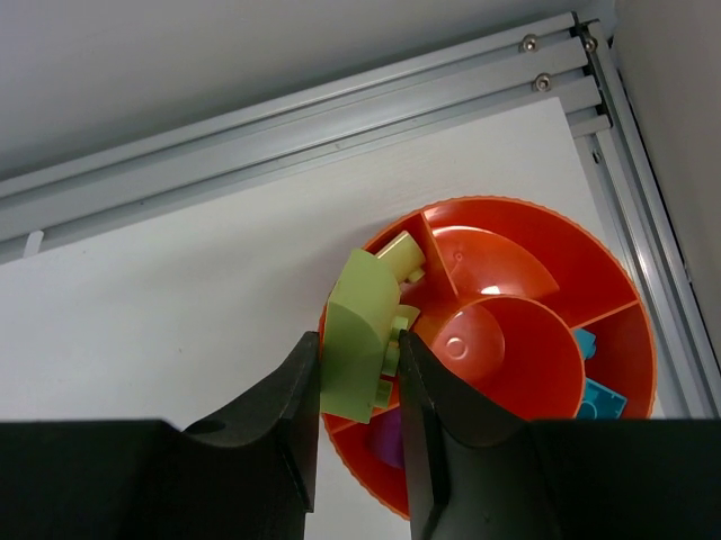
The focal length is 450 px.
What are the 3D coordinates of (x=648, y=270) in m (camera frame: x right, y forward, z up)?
(0.194, 0.305, 0.003)

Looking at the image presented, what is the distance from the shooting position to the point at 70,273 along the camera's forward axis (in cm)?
28.4

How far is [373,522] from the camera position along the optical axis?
0.279m

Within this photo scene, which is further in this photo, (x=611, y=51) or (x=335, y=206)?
(x=611, y=51)

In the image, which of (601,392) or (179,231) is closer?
(601,392)

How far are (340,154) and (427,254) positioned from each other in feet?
0.422

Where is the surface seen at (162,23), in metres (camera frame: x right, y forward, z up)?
(-0.107, 0.227, 0.131)

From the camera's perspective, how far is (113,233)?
286 mm

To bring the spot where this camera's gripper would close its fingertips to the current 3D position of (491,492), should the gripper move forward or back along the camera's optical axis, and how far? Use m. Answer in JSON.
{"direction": "back", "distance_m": 0.102}

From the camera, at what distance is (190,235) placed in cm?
28.6

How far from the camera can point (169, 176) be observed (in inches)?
12.01

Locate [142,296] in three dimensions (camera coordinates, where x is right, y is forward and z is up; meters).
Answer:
(-0.146, 0.284, -0.014)

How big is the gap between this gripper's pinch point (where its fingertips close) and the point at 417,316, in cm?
7.0

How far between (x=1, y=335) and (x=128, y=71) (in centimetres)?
18.7

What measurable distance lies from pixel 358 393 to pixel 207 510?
95mm

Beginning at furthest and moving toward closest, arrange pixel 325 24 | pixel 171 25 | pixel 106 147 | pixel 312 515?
pixel 106 147
pixel 325 24
pixel 171 25
pixel 312 515

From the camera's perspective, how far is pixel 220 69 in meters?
0.280

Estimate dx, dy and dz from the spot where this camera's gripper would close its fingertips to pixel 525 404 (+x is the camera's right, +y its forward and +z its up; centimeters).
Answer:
(7.6, 5.6, -3.9)

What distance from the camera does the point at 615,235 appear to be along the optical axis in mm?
305

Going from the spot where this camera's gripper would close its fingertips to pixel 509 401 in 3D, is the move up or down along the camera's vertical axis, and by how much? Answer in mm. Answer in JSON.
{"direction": "down", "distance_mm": 42}

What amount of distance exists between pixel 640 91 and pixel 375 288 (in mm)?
301

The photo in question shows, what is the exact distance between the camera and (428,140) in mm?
291

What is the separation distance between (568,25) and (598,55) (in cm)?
3.1

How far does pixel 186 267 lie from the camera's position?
0.285 metres

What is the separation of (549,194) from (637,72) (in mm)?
123

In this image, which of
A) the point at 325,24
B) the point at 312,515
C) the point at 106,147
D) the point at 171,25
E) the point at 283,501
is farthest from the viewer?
the point at 106,147

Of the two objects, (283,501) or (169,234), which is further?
(169,234)
